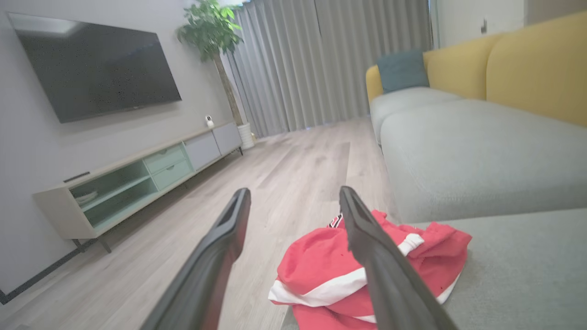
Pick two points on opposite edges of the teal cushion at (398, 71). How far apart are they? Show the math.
True size ~ 43.7 cm
Edge pixels: (381, 75), (424, 67)
Size in the image = sqrt((424 - 381)**2 + (75 - 67)**2) = 44 px
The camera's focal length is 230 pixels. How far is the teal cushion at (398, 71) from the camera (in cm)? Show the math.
Depth = focal length * true size / size in the image = 230 * 43.7 / 44 = 228.4 cm
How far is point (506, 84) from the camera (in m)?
1.074
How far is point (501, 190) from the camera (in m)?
0.491
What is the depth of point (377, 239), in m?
0.073
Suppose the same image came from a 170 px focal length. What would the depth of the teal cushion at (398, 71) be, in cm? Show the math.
Depth = focal length * true size / size in the image = 170 * 43.7 / 44 = 168.8 cm
